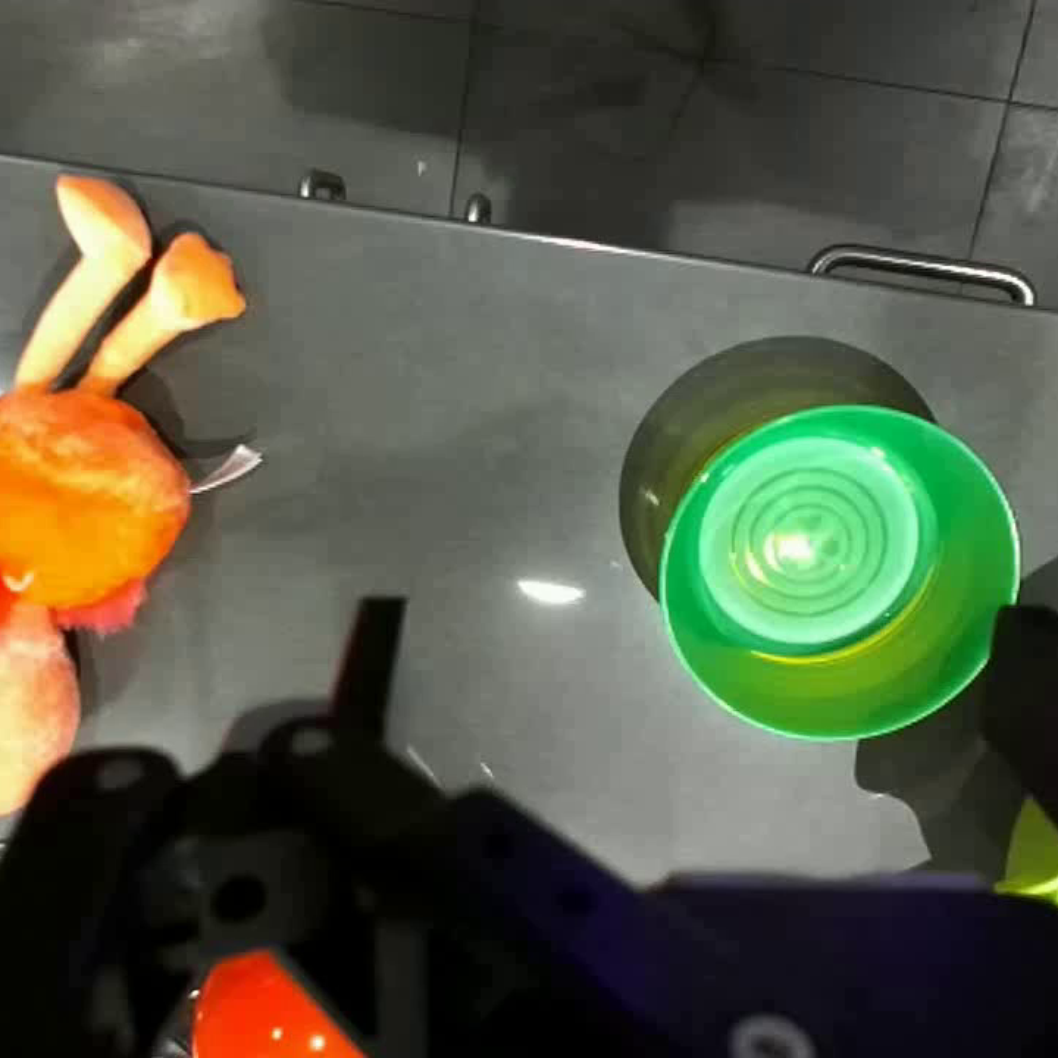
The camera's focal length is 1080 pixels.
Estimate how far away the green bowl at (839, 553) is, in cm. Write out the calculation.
Actual size ≈ 12.1 cm
Edges: (765, 728), (909, 414)
Size in pixels = √((909 − 765)² + (728 − 414)²) = 345 px
Distance from the camera = focal length × actual size ÷ size in pixels = 1080 × 12.1 ÷ 345 = 37.9 cm
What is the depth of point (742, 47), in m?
1.271
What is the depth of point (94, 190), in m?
0.375
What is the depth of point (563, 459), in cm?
41.4
